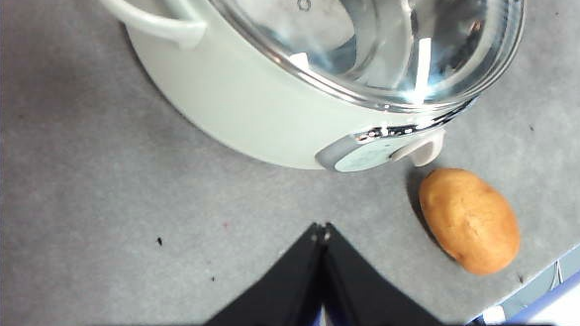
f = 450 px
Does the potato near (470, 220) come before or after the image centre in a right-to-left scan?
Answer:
before
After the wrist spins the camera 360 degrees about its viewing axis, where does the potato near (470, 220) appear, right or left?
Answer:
right
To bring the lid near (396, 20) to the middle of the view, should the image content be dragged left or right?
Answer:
left
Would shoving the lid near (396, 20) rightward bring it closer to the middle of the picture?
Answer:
no
